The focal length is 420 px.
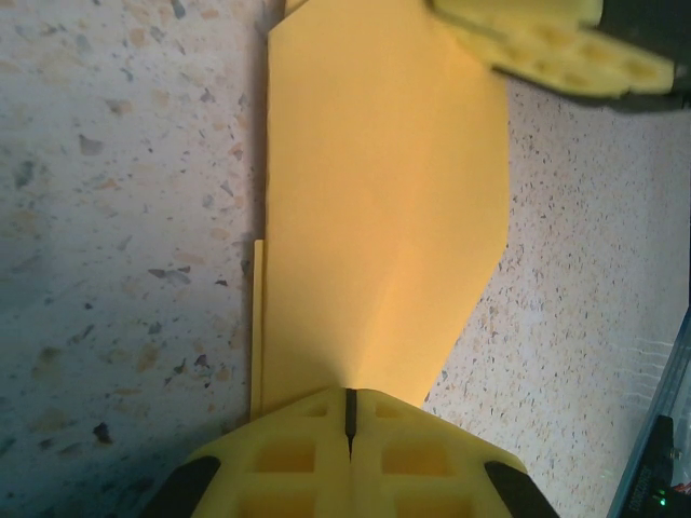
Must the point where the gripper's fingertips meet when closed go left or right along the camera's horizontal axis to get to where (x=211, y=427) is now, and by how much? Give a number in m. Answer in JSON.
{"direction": "left", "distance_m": 0.026}

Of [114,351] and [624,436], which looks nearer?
[114,351]

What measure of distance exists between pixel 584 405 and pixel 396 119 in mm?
207

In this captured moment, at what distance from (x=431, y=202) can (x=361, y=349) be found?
1.79 inches

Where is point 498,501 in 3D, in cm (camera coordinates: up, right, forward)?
(-3.1, 1.9, 5.3)

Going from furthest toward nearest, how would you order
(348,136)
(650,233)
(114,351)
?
(650,233) > (348,136) > (114,351)

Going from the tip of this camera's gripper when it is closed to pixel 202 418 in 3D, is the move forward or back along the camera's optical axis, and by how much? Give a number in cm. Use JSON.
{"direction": "back", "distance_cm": 1.9}

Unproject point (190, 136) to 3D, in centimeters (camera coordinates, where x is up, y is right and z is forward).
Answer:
(2.1, -2.6, 7.0)

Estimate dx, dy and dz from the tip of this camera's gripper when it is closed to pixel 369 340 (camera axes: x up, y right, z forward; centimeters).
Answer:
(1.5, 0.4, 0.7)

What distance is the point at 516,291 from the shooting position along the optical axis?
6.32 inches

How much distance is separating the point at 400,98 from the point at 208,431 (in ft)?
0.276

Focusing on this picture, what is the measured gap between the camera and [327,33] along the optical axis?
84mm

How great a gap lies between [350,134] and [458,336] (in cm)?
7.5

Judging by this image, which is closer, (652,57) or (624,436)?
(652,57)

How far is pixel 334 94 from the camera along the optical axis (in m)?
0.087

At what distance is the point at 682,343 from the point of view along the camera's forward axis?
0.462 m

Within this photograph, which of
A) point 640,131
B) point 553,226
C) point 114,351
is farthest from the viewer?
point 640,131

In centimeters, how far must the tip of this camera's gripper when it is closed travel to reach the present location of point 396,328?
2.5

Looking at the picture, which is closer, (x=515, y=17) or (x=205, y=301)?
(x=205, y=301)

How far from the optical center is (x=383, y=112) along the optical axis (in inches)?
3.87

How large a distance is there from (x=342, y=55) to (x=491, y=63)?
0.210 feet

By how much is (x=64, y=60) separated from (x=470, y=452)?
0.082m

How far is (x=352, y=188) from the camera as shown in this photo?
0.304 ft

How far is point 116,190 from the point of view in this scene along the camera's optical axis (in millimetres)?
63

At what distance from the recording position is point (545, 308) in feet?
0.597

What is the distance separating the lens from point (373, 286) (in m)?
0.100

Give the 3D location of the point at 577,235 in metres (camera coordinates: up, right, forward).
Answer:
(0.011, 0.114, 0.206)
